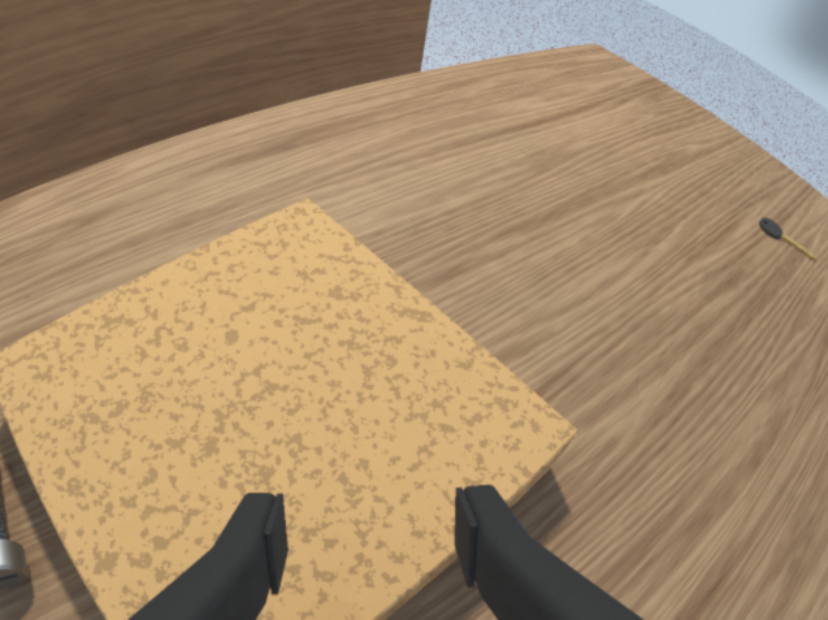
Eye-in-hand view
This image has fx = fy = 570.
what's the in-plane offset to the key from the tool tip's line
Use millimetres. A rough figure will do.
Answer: right: 305; up: 82
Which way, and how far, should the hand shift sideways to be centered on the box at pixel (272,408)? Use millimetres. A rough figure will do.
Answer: left: 32
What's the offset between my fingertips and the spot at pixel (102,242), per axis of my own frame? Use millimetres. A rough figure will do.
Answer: left: 139; up: 69; forward: 157
